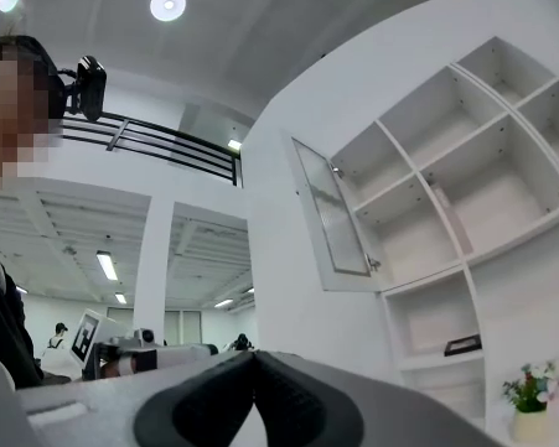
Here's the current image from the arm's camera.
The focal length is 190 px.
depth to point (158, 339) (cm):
93
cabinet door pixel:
(335, 222)
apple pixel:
Not found
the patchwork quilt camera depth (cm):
No patchwork quilt in this image
